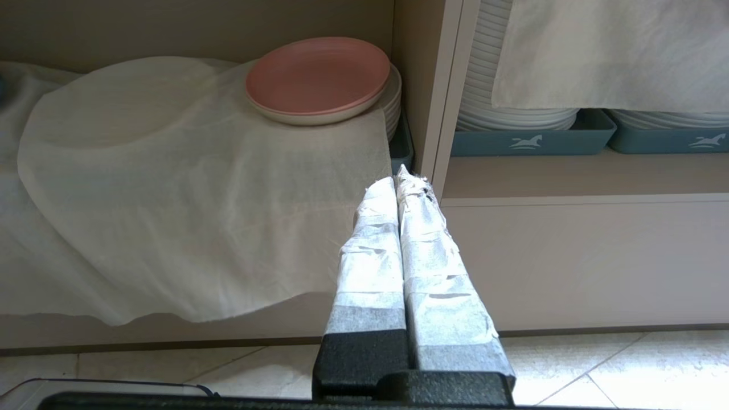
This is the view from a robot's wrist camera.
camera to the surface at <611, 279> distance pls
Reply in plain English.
About 593 mm from the camera.
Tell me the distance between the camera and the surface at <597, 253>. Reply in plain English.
Approximately 542 mm.
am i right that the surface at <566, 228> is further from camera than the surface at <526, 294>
No
